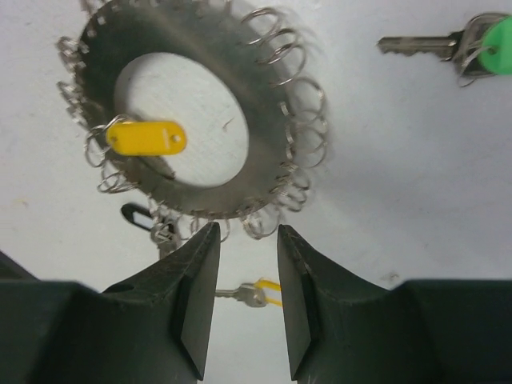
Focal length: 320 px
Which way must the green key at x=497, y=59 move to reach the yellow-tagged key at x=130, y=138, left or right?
left
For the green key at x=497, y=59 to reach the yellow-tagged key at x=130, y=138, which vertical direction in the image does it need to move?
down
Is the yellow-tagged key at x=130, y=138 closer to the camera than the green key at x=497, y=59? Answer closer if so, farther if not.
farther
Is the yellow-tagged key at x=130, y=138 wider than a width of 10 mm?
yes
